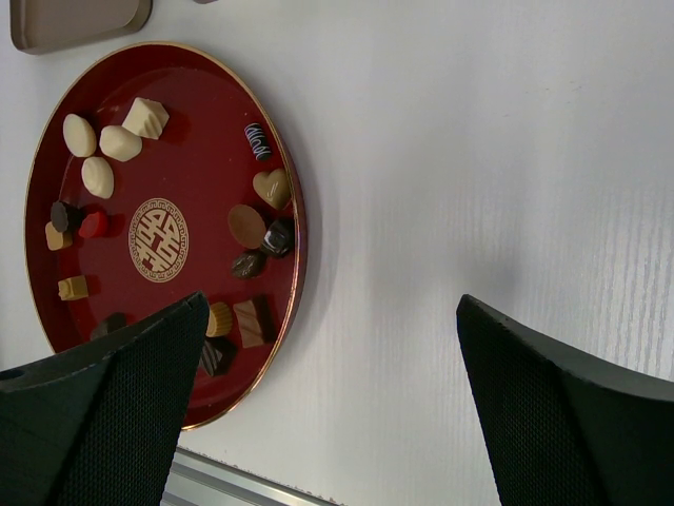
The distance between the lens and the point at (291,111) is 28.6 cm.
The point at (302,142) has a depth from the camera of 28.3 cm.
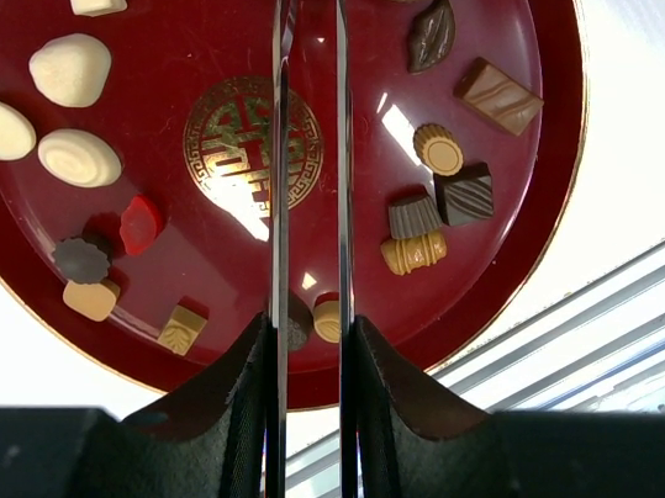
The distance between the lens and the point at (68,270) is 25.2 cm.
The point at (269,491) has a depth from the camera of 12.0 cm.
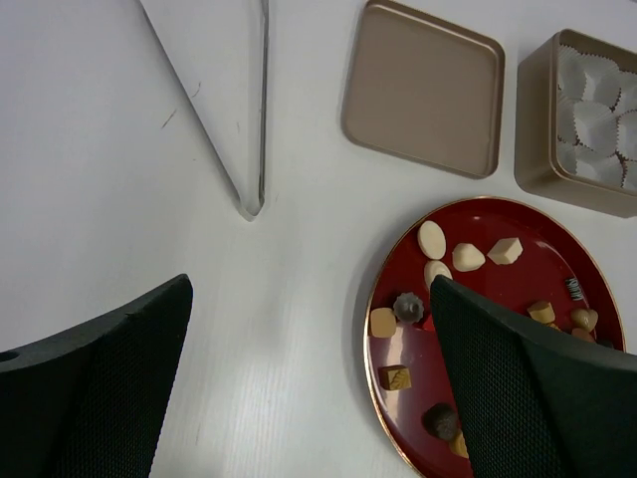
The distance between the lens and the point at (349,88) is 42.0 cm.
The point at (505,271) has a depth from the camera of 42.5 cm.
